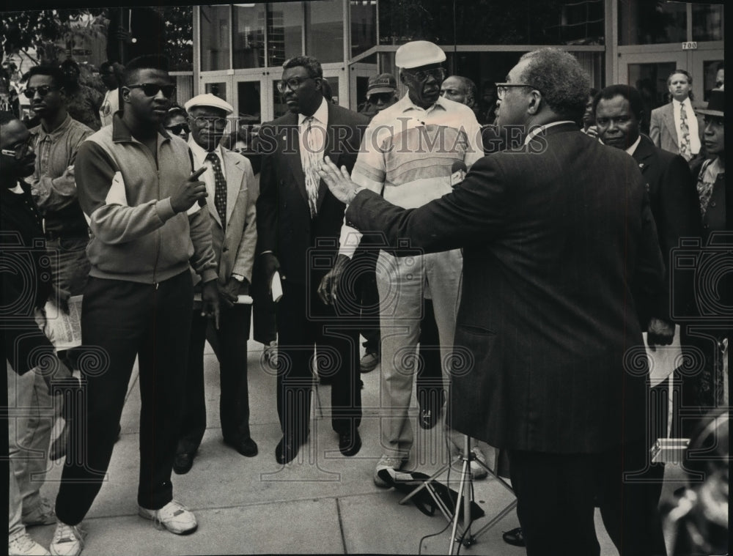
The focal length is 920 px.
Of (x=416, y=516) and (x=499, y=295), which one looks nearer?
(x=499, y=295)

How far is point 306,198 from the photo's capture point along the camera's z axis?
3.90 meters

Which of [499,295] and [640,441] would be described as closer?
[499,295]

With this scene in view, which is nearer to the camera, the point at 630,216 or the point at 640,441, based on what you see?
the point at 630,216

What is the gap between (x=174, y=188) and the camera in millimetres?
3764

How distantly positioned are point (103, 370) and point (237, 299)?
631 millimetres

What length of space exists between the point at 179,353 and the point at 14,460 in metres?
0.82

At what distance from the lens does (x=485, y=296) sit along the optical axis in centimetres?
315

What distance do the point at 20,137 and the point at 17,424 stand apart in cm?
120

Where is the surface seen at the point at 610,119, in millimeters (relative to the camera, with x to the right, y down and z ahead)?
(1031, -671, 3877)

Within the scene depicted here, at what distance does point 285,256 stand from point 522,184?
4.24 feet

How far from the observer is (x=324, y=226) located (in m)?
3.89

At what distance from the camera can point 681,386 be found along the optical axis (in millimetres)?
3977

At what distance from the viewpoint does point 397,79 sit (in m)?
3.80

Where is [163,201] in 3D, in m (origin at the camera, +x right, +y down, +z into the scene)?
(-0.80, -0.30, 3.63)

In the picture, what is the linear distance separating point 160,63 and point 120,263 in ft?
2.72

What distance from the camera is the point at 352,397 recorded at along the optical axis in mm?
3996

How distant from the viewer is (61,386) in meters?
3.85

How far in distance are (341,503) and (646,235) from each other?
1682 mm

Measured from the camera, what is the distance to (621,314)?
10.5 ft

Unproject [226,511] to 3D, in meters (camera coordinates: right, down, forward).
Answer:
(-0.59, 0.99, 3.91)
